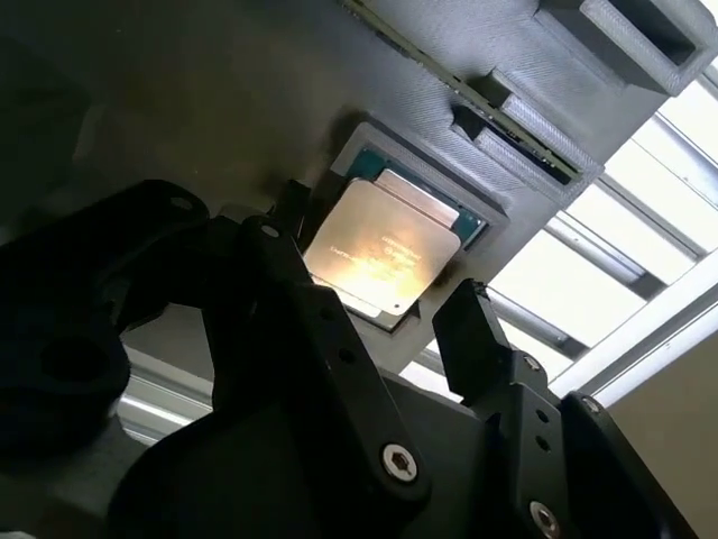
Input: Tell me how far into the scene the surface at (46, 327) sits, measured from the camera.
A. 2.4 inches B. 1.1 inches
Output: A
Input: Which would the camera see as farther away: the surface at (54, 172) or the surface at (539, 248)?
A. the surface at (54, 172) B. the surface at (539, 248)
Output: B
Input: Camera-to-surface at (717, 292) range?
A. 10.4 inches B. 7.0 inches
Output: B
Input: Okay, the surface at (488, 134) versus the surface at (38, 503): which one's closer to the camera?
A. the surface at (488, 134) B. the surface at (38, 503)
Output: B
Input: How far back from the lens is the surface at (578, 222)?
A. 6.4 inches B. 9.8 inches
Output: A
